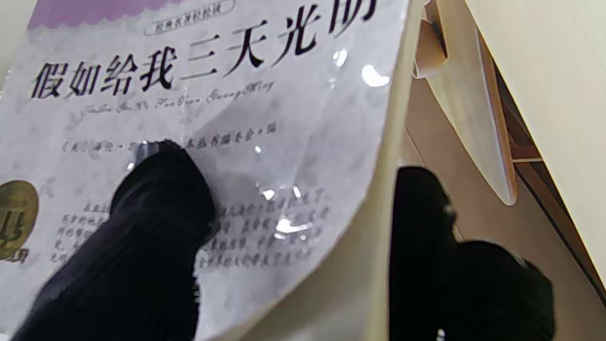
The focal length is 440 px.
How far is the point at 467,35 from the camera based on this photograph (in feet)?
2.37

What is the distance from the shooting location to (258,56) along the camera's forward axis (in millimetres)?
123

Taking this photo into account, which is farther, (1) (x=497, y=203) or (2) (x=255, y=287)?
(1) (x=497, y=203)

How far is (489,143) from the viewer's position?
2.056 ft

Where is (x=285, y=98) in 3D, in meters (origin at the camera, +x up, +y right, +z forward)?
(0.018, -0.005, 0.113)

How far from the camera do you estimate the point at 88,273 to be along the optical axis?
2.49 inches

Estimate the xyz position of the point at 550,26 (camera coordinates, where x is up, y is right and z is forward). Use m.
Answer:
(0.143, 0.244, 0.482)

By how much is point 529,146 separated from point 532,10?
0.17 meters

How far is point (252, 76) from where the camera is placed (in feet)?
0.40

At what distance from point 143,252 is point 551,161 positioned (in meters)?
0.54

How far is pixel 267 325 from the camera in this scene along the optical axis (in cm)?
9.0

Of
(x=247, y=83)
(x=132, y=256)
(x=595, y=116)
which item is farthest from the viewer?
(x=595, y=116)

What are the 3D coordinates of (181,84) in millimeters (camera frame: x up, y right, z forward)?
(26, -37, 130)

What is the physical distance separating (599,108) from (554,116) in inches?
2.87

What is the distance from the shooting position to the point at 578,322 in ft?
1.63

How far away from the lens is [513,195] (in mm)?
588

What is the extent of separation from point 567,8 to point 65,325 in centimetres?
51.4

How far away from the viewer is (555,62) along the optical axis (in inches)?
18.97

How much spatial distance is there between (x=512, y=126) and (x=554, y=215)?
125 mm

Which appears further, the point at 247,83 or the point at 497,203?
the point at 497,203

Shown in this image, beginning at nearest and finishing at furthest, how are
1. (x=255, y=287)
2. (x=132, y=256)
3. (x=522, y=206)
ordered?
(x=132, y=256) < (x=255, y=287) < (x=522, y=206)

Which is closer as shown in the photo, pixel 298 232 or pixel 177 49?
pixel 298 232

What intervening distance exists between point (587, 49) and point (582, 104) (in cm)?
5.1
